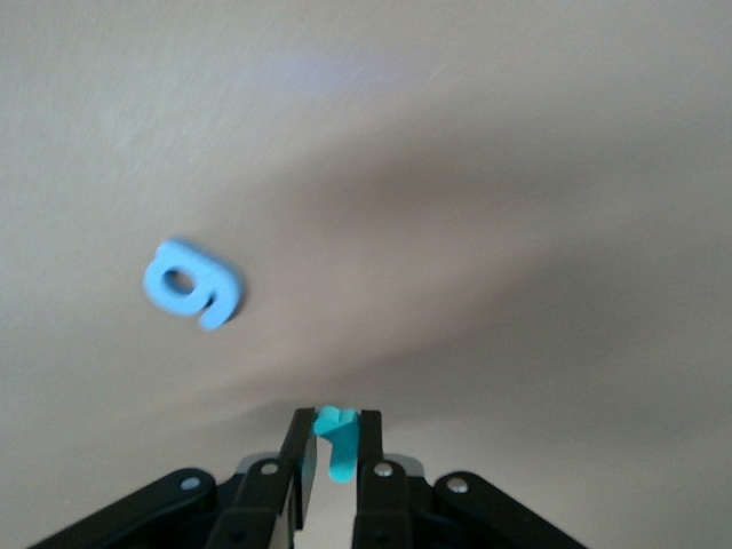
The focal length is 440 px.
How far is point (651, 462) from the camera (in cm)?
19.7
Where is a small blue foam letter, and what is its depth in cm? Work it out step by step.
Position in the image: (214, 292)
Endpoints: (151, 262), (236, 307)
Apparent size = √((236 − 151)² + (307 − 262)²) = 96 px
Real size ≈ 3.3 cm
Distance = focal length × real size ÷ apparent size = 440 × 3.3 ÷ 96 = 15.1 cm
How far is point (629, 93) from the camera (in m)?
0.152
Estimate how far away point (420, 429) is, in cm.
18.7
